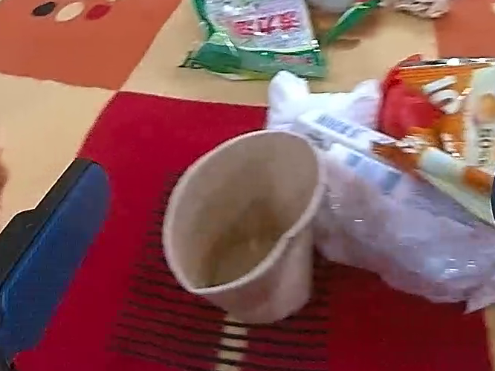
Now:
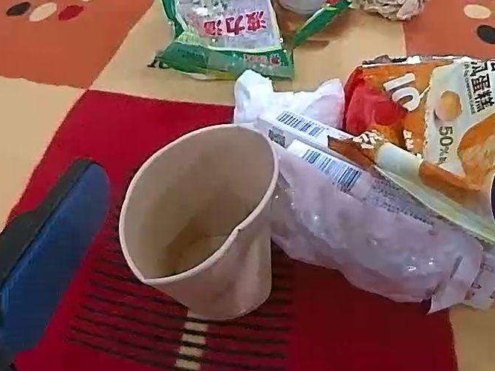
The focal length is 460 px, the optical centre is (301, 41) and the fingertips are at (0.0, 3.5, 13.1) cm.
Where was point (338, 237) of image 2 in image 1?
[378, 240]
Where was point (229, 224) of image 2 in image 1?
[272, 230]
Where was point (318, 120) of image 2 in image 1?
[357, 123]
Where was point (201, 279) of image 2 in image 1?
[247, 285]
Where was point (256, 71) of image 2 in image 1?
[290, 72]
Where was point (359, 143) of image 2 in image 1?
[402, 147]
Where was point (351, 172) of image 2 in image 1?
[392, 176]
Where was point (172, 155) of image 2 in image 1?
[216, 161]
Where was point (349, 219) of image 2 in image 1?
[390, 222]
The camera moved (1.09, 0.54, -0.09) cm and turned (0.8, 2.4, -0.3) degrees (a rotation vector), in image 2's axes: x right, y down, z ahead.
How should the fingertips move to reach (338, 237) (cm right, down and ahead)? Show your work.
In image 1: (378, 240)
Lens distortion: too large to triangulate
Depth ≈ 20.3 cm
Right of the camera ≈ 1.8 cm
Down from the camera ≈ 9.3 cm
Offset = (right, down, depth) - fingertips = (1.8, 9.3, 20.3) - (0.0, 3.5, 13.1) = (1.8, 5.8, 7.2) cm
Is that point where the fingertips would close? no
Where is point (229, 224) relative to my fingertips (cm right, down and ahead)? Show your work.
In image 1: (272, 230)
Lens distortion: too large to triangulate
Depth ≈ 23.3 cm
Right of the camera ≈ -3.9 cm
Down from the camera ≈ 9.9 cm
Offset = (right, down, depth) - fingertips = (-3.9, 9.9, 23.3) - (0.0, 3.5, 13.1) = (-3.9, 6.4, 10.2) cm
Is that point where the fingertips would close? no
